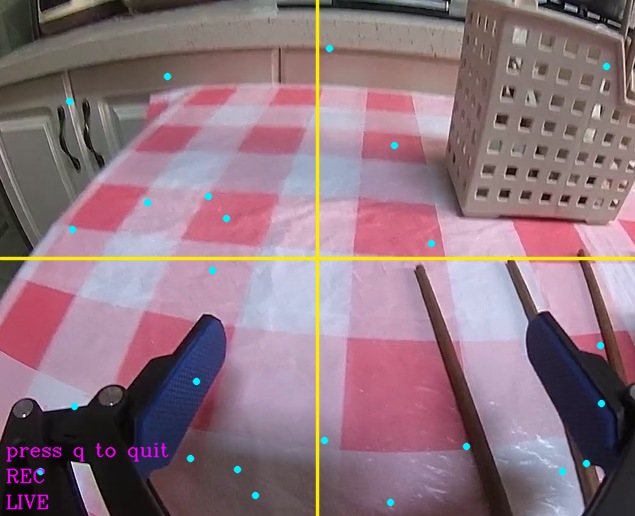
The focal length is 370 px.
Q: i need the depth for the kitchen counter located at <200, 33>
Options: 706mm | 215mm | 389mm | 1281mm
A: 389mm
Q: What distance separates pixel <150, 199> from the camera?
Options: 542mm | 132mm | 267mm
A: 267mm
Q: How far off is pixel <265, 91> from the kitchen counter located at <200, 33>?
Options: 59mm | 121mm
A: 121mm
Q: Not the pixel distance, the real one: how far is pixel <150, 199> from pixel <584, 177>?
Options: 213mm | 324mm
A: 324mm
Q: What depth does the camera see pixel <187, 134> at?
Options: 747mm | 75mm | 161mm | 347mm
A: 347mm
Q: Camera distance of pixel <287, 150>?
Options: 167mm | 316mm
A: 316mm
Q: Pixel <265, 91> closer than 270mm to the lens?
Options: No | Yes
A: No
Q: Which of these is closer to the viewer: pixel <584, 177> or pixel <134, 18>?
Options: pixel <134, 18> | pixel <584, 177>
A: pixel <584, 177>
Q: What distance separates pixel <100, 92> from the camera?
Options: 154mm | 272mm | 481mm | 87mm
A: 481mm
